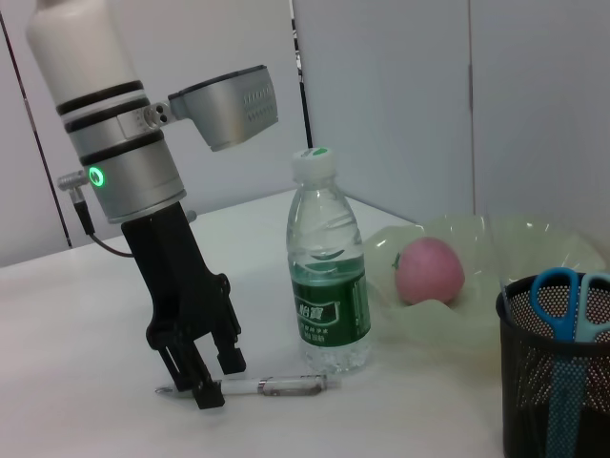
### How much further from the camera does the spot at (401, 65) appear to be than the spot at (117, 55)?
33.7 centimeters

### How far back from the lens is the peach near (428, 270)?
52.3 centimeters

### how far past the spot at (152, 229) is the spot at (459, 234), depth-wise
22.0 centimeters

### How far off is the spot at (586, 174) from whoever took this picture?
50.6 centimeters

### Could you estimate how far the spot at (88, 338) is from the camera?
58.2 centimeters

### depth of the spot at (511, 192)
59.3 centimeters

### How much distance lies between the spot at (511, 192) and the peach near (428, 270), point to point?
14.2 centimeters

